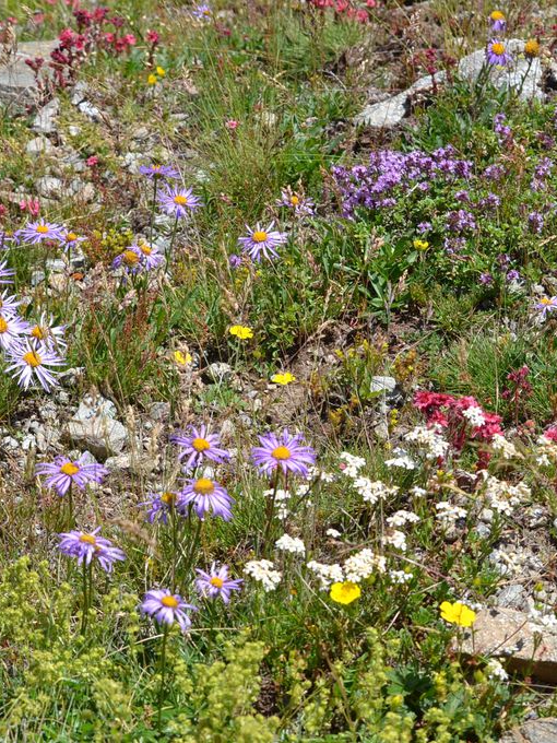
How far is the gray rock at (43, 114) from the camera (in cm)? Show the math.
Edges: (52, 99), (52, 133)
True size: about 22.4 cm
Size in the image = 133 - 99 = 34 px
Focal length: about 960 px
Depth = focal length * true size / size in the image = 960 * 22.4 / 34 = 632.5 cm
